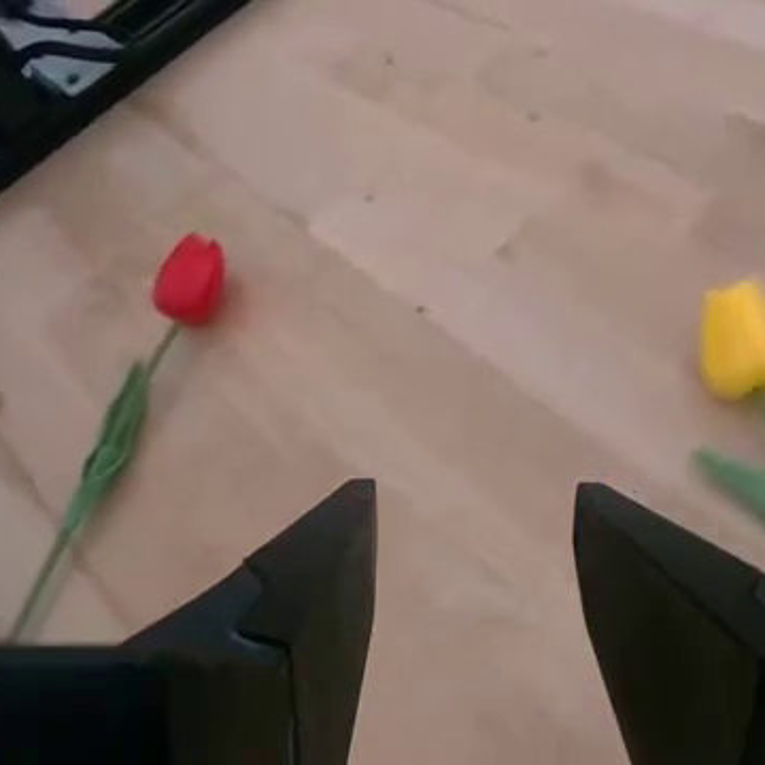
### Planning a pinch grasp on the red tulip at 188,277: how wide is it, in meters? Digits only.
0.034

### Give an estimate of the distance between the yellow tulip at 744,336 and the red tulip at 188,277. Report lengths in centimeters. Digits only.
25.5

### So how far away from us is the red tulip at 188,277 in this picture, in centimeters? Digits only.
34.2

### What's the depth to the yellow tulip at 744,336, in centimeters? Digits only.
25.8

